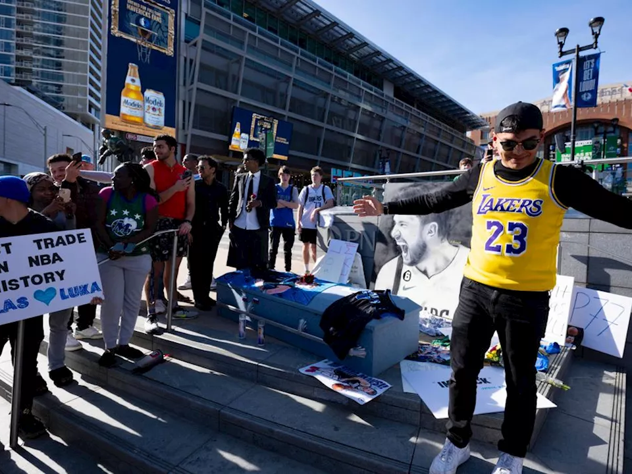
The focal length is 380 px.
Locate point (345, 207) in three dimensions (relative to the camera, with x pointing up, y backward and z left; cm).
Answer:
(59, -742, -59)

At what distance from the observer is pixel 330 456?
252 centimetres

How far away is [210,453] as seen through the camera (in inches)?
108

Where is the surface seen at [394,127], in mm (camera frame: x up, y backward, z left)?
(12910, -43891, -9248)

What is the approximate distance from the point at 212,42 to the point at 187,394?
29.1 metres

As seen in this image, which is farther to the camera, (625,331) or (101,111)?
(101,111)

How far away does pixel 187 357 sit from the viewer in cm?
386

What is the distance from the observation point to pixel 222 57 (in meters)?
28.2

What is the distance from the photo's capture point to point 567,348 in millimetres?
3848

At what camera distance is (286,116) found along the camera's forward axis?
110 feet

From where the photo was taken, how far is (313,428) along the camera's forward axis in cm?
275

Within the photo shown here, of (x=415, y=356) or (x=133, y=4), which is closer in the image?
(x=415, y=356)

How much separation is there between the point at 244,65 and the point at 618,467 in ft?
104

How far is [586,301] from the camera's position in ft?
13.4

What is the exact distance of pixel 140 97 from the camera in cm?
2404

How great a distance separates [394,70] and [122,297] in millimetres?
49034

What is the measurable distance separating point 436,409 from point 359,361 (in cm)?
80

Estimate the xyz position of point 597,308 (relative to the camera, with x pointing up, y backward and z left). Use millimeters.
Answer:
(-781, -4001, -3083)

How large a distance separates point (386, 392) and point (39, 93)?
264ft

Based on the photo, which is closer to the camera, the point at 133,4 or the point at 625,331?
the point at 625,331

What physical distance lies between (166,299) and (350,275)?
2.83 m

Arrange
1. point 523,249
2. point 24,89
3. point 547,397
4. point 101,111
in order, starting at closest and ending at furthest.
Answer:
point 523,249 < point 547,397 < point 101,111 < point 24,89

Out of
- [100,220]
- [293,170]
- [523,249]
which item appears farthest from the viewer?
[293,170]
